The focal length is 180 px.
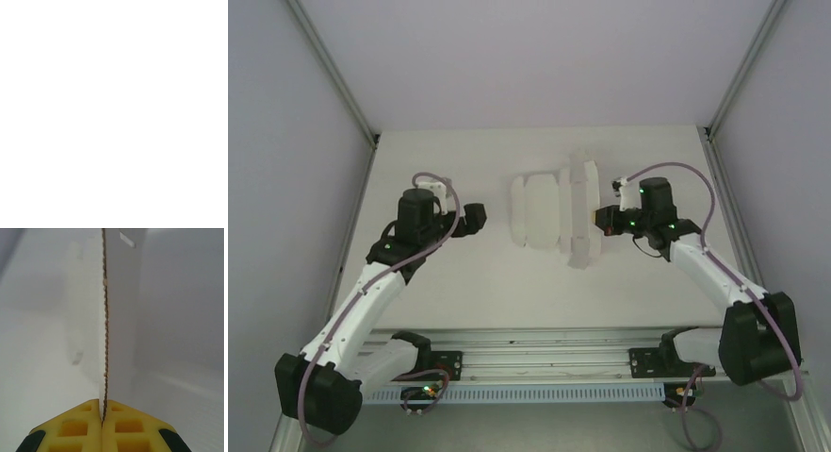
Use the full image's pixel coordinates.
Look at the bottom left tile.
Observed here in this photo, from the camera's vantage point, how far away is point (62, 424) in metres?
0.068

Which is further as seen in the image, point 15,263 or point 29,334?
point 15,263

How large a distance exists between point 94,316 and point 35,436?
0.285 metres

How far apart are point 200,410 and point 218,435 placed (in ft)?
0.089

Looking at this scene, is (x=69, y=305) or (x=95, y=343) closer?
(x=95, y=343)

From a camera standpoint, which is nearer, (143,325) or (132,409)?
(132,409)

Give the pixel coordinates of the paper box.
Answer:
[119,321]

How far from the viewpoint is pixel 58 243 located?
0.502 meters

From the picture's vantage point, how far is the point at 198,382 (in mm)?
217

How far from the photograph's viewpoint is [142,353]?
0.867 ft

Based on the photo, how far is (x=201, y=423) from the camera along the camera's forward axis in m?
0.203

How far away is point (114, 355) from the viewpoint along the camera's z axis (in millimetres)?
283

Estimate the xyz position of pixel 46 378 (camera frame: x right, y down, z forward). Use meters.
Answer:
(-0.127, 0.075, 0.344)

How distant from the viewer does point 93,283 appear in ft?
1.203

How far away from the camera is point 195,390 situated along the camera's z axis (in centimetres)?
21.7

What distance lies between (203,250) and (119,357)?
19.8 centimetres

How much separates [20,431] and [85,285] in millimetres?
315

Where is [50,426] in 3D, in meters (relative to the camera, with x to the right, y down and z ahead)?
(-0.022, 0.031, 0.064)
